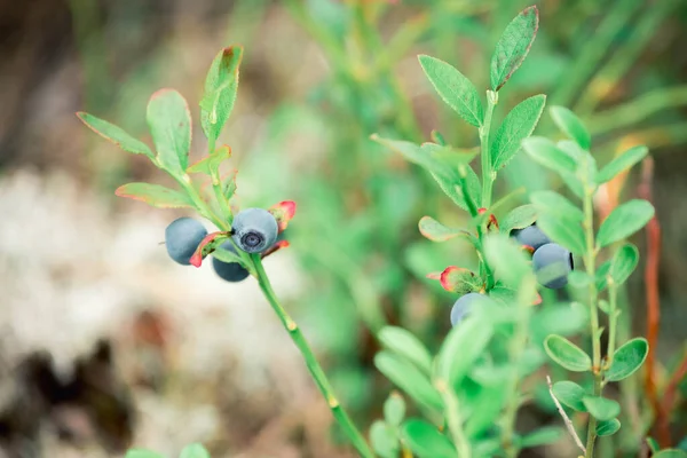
The estimated depth of the small green leaf at (220,92) from the camera is 0.164 meters.
Measured in 3D, the distance from the oval green leaf at (453,89) to the small green leaf at (220,92) is 0.040 meters.
The real-world length of the cluster of blueberries at (542,266) comes to approximately 0.022 meters.
From one end to the other, the small green leaf at (220,92) is roughly 0.018 meters.
